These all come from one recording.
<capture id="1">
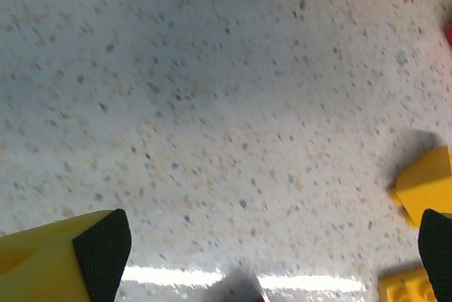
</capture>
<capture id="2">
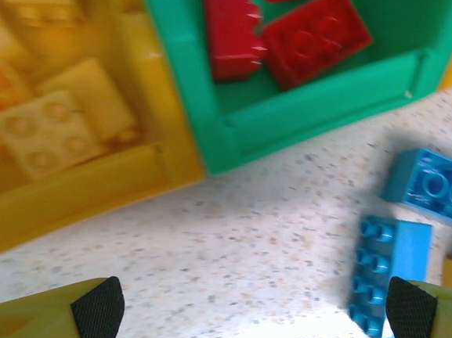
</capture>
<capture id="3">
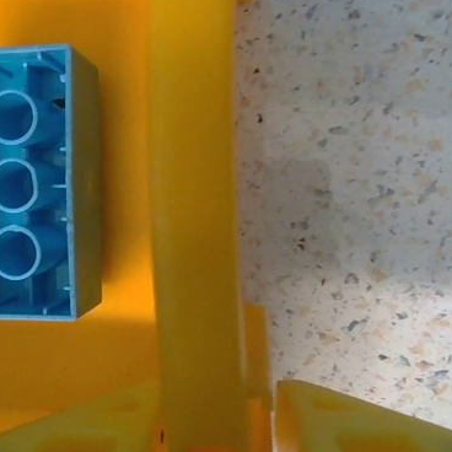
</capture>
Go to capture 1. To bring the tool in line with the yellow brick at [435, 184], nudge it right.
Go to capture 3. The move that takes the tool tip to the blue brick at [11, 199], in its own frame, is five centimetres left, two centimetres up and four centimetres forward.
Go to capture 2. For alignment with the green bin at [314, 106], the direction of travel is right.
